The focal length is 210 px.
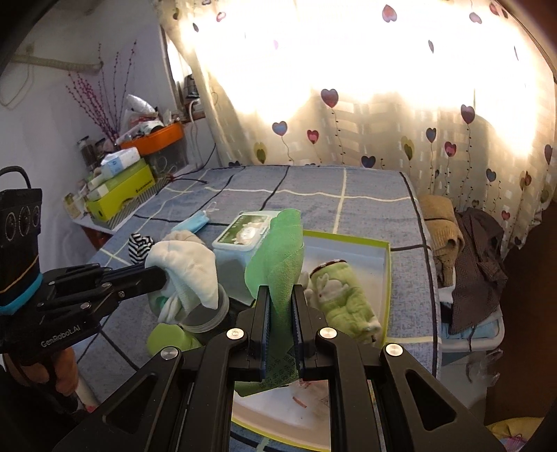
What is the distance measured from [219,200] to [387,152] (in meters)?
0.52

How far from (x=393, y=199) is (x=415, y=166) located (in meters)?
0.25

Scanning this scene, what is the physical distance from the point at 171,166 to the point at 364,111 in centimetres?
78.6

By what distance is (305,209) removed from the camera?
439 mm

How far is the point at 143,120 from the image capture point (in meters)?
0.68

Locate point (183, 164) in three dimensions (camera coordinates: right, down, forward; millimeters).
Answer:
(-434, -335, 885)

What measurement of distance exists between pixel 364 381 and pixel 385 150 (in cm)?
67.9

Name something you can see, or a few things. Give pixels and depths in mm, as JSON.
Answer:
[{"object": "green rabbit roll", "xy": [339, 296], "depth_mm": 236}, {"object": "green cloth", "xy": [278, 257], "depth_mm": 120}, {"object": "open box", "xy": [352, 249], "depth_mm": 318}]

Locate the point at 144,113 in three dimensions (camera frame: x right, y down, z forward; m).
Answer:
(-0.567, -0.526, 0.669)

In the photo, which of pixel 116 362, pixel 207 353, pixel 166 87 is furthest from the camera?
pixel 166 87

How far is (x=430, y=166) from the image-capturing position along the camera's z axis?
0.51 m

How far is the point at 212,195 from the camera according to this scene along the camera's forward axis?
56.7 cm

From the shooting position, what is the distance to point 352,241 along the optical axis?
1.023ft

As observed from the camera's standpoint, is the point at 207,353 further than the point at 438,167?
No

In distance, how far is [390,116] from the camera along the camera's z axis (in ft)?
1.62

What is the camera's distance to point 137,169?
26.27 inches

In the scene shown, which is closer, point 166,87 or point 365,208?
point 365,208

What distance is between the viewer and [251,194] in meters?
0.54
